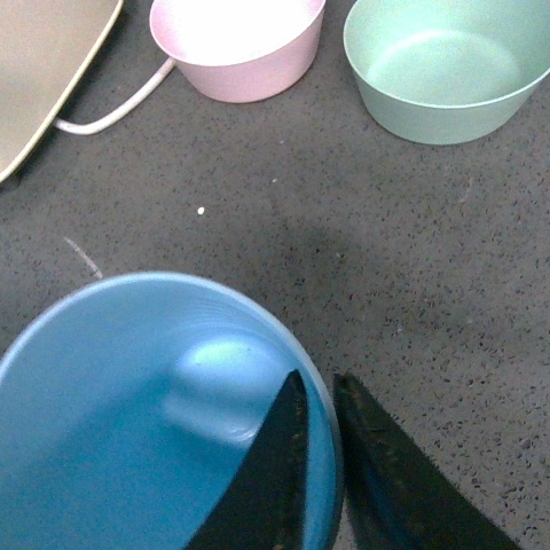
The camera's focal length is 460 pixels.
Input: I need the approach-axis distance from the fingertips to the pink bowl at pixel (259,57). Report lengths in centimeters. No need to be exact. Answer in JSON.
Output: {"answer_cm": 21}
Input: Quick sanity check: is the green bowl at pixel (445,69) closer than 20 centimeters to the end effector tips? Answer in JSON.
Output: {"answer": false}
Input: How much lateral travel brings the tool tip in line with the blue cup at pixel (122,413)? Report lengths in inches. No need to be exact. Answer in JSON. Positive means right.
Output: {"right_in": -2}
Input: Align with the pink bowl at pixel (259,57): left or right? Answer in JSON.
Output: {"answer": "left"}
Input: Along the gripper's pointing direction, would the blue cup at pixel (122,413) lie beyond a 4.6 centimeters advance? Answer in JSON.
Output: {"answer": false}
